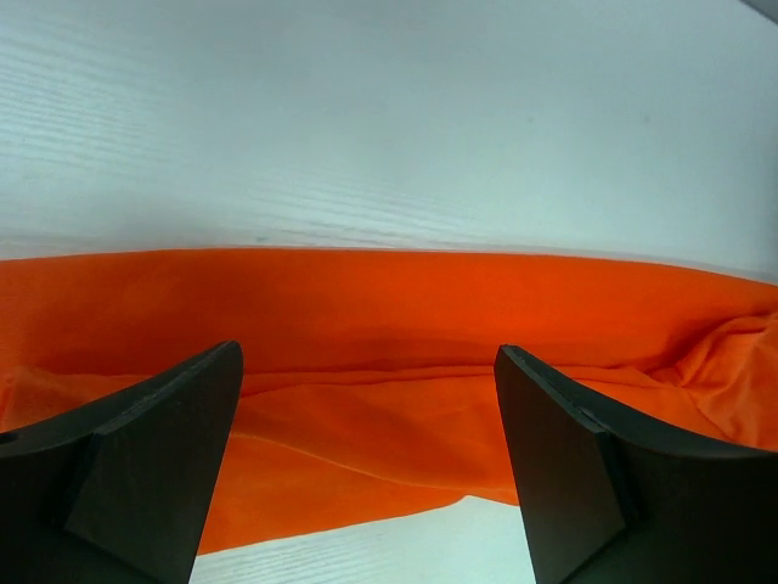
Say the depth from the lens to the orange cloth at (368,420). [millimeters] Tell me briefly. About 218 millimeters.
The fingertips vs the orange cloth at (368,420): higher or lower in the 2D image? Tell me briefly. The fingertips are higher in the 2D image.
